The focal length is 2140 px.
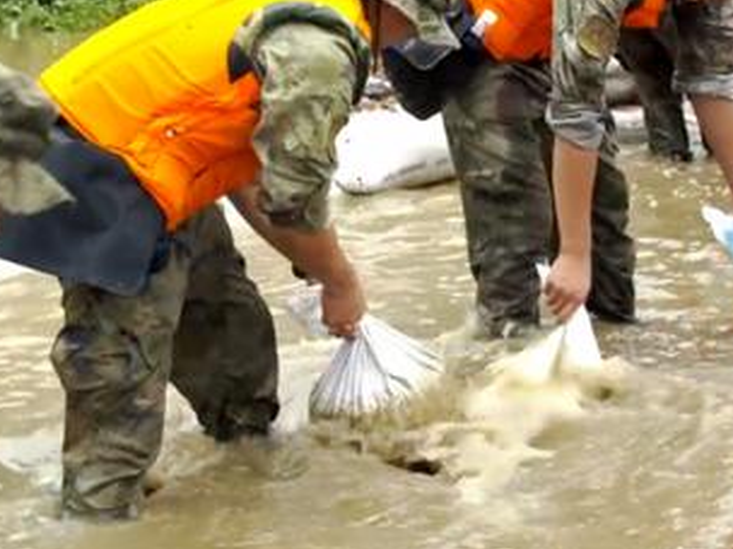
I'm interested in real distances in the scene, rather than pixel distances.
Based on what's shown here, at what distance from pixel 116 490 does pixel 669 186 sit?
416 centimetres

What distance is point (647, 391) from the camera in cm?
591

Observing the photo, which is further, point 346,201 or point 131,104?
point 346,201

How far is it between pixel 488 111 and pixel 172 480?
4.84ft

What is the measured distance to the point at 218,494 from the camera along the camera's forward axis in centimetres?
531

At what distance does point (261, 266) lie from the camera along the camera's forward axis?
7632mm

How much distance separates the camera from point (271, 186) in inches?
179

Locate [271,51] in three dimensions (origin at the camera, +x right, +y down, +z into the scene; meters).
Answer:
(-0.21, -0.48, 4.59)

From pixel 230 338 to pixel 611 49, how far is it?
4.03ft

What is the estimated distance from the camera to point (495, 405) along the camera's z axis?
5.73 meters

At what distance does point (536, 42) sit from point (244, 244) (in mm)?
2190

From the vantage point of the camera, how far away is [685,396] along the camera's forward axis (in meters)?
5.86

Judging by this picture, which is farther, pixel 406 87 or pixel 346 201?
pixel 346 201

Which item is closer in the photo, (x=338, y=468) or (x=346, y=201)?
(x=338, y=468)

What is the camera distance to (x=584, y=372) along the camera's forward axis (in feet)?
19.1

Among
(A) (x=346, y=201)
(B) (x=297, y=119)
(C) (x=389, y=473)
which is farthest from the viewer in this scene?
(A) (x=346, y=201)

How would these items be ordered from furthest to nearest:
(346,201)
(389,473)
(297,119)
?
(346,201) > (389,473) > (297,119)

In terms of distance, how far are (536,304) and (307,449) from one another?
1.10 metres

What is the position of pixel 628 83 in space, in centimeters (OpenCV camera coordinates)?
(120, -88, 982)

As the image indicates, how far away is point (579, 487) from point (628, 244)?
1.50m

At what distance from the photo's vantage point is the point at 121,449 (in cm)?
501

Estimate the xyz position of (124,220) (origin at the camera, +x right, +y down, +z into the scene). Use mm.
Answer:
(-543, -121, 4780)

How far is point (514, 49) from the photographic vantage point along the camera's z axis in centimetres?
605
